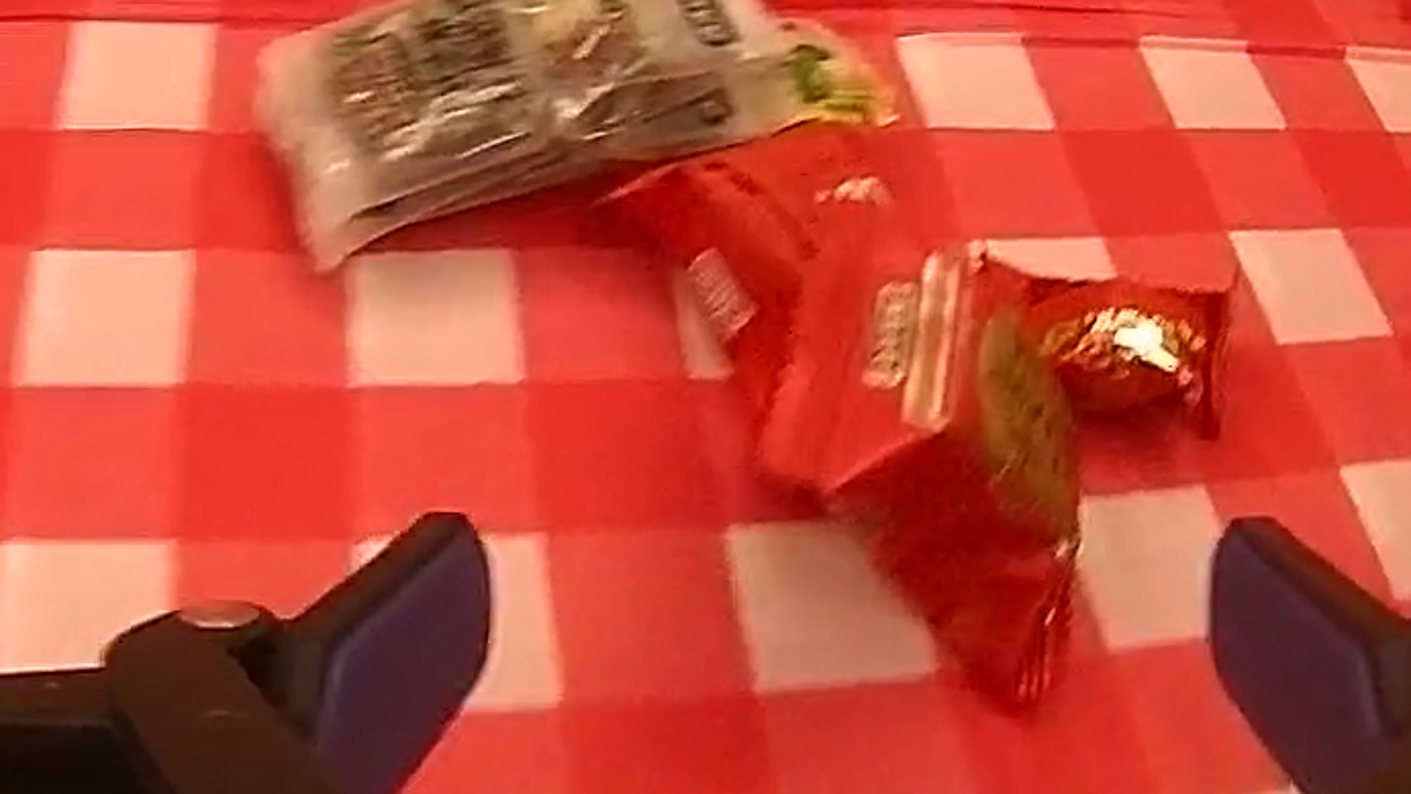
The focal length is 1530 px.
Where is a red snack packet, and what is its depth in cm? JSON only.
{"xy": [915, 405], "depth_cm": 19.5}
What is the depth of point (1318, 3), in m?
0.360
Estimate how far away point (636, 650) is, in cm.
20.7
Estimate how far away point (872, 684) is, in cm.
21.2
